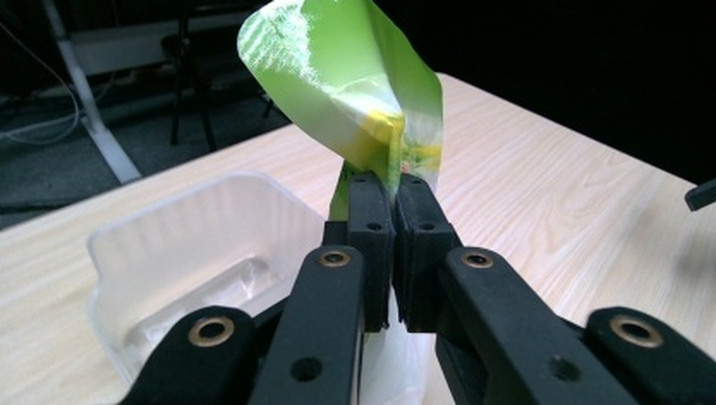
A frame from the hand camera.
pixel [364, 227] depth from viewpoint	8cm
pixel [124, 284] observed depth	27cm
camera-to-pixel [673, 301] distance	36cm
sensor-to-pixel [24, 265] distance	32cm
